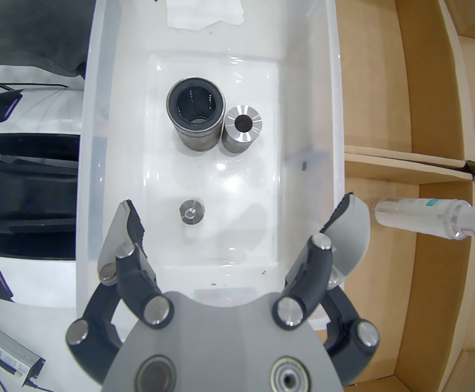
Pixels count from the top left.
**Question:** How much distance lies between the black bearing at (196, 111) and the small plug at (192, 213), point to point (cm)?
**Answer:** 10.9 cm

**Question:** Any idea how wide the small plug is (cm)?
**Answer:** 2.3 cm

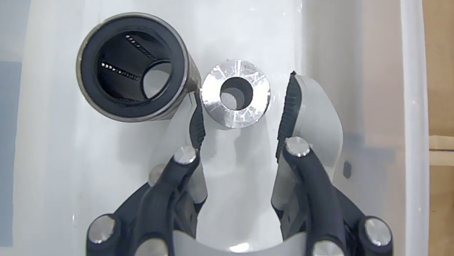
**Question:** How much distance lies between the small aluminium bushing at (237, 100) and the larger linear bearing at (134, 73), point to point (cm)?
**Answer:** 6.5 cm

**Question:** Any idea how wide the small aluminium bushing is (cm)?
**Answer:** 3.8 cm

